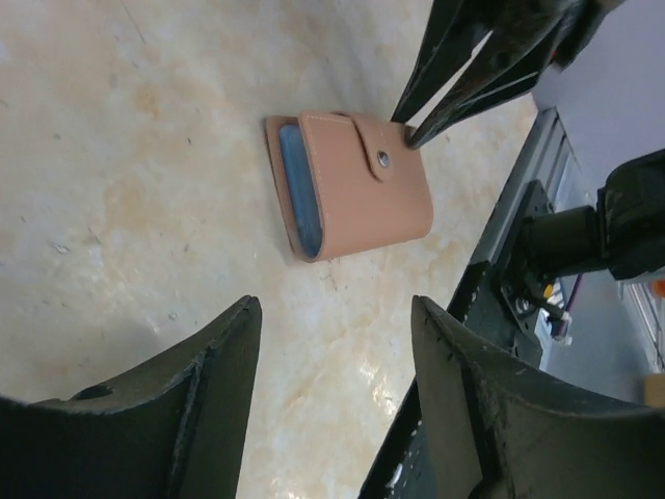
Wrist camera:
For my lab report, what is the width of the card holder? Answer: The width of the card holder is 7.2 centimeters.
